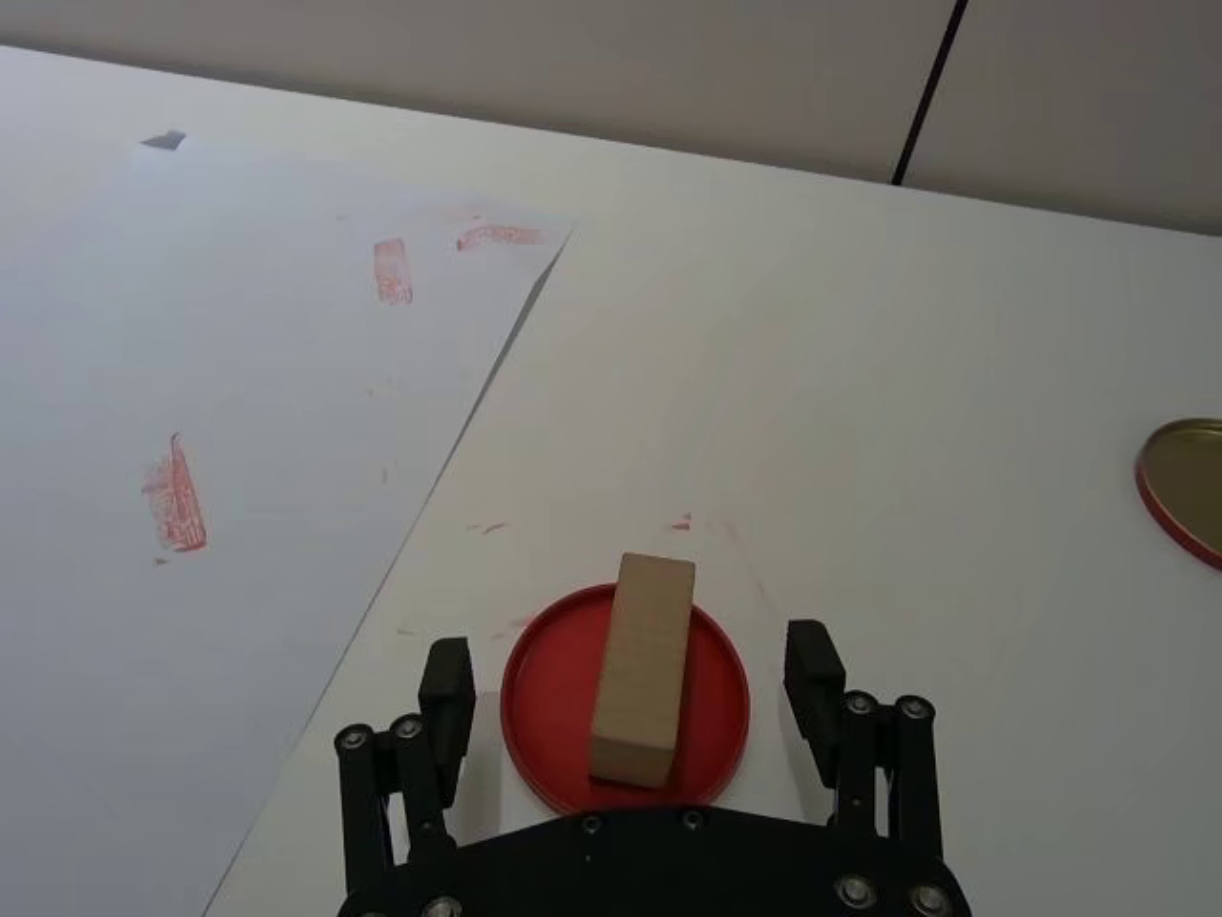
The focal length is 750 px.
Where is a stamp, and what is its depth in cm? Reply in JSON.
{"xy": [642, 665], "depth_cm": 16.3}
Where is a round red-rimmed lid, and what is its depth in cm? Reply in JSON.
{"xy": [1184, 488], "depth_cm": 24.6}
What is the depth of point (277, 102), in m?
0.382
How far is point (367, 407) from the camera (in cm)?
26.3
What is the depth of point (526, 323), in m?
0.292
